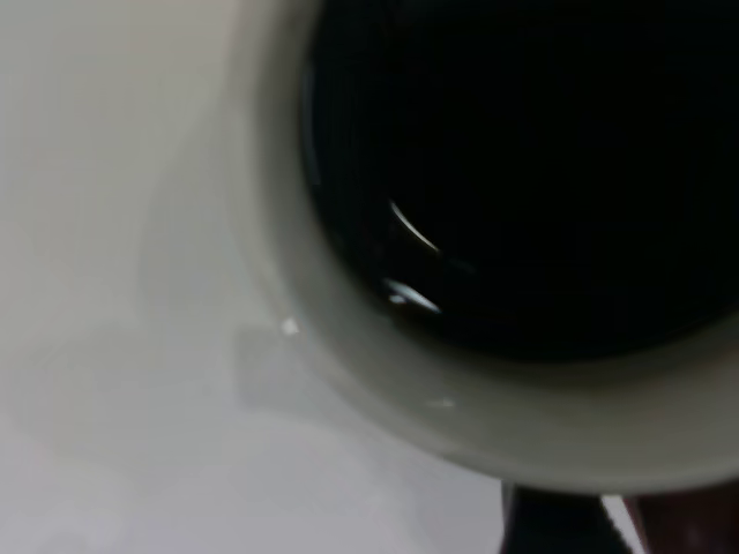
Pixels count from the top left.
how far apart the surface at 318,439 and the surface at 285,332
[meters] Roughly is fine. From the surface at 318,439 to the surface at 285,332 it is 0.03 metres.
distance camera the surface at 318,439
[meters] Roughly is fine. Along the camera's viewing axis, the surface at 318,439 is 0.19 metres out.
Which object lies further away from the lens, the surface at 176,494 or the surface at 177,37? When the surface at 176,494 and the surface at 177,37 are compared by camera distance, the farther is the surface at 176,494.
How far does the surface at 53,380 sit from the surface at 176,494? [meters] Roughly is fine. A string stretched from the surface at 176,494 to the surface at 53,380 would measure 0.05 metres.
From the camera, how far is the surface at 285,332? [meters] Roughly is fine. The surface at 285,332 sits 0.18 metres from the camera.
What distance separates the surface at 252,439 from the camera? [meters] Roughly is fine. The camera depth at the surface at 252,439 is 0.19 metres.
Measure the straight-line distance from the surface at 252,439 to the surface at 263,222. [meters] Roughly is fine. The surface at 263,222 lies at a distance from the surface at 252,439 of about 0.06 metres.
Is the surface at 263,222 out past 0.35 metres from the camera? No.
